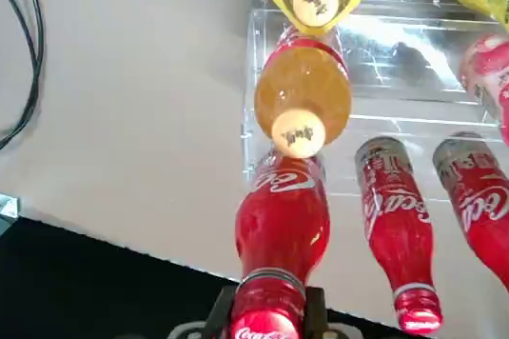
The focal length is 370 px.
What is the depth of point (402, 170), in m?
0.317
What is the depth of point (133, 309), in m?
0.657
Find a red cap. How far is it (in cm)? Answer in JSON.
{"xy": [269, 305], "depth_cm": 12.1}
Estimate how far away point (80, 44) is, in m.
0.474
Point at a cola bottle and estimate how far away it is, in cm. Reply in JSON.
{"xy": [283, 224], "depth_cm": 15.6}
